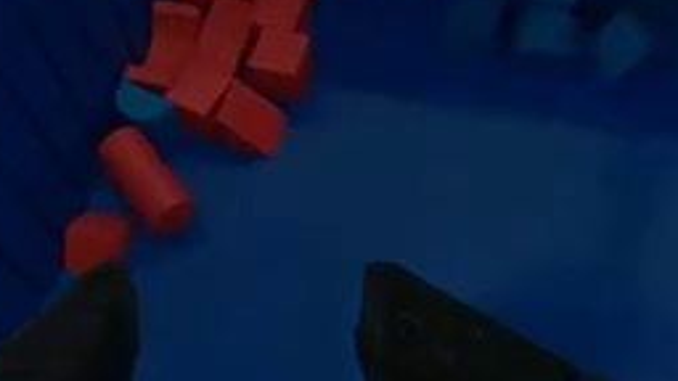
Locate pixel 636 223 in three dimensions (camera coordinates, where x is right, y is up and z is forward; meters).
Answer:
(0.144, -0.016, 0.459)

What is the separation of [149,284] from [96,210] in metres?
0.06

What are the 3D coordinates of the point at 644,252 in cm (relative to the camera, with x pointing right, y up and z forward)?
(14.5, -2.9, 45.3)

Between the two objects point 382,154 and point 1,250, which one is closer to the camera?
point 1,250

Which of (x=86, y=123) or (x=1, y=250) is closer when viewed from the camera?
(x=1, y=250)

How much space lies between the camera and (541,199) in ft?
1.54

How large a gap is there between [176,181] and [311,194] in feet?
0.25

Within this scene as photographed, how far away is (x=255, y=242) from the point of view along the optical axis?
473 mm

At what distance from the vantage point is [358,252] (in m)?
0.47

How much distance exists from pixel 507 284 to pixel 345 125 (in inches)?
4.95

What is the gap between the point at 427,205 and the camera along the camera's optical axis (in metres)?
0.47

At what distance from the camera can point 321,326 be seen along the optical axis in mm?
448

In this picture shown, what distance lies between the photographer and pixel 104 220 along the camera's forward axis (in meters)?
0.47

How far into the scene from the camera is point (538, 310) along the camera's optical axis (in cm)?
44.3

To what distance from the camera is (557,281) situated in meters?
0.45

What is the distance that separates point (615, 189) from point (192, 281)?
22.4cm

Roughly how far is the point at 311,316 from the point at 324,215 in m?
0.06

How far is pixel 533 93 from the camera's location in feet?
1.64

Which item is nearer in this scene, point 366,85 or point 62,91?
point 62,91

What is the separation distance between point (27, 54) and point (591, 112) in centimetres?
29.9

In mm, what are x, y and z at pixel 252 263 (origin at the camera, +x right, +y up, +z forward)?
(-48, -39, 468)
